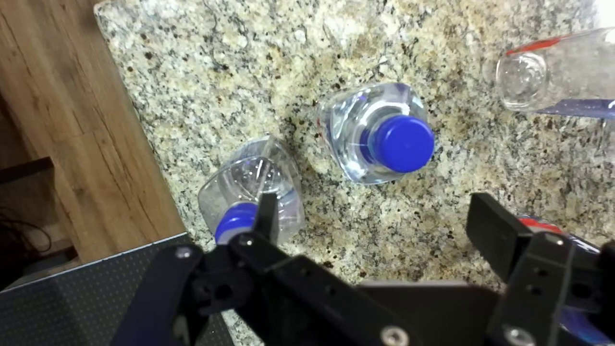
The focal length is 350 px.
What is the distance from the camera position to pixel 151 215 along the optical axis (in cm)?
124.5

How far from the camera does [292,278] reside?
0.089 meters

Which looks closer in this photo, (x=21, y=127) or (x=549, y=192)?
(x=549, y=192)

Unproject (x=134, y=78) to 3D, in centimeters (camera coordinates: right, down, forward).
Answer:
(-16.7, -9.1, 33.6)

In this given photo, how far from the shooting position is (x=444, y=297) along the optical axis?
0.091 m

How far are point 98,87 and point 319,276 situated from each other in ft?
4.209

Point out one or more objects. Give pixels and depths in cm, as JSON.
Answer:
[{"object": "counter", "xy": [207, 91], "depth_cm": 34.2}]

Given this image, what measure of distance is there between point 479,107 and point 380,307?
342 mm

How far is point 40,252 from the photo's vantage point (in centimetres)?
125.1

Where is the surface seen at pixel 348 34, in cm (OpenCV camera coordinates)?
(3.7, -13.4, 33.9)

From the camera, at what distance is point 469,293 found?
9.3cm

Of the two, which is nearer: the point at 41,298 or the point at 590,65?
the point at 590,65

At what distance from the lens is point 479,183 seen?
0.381 metres

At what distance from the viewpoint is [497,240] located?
0.446ft

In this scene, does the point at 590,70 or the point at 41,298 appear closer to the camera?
the point at 590,70

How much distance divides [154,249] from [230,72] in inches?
43.84

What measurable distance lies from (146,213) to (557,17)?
4.098 feet

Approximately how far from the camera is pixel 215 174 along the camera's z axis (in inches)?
9.26
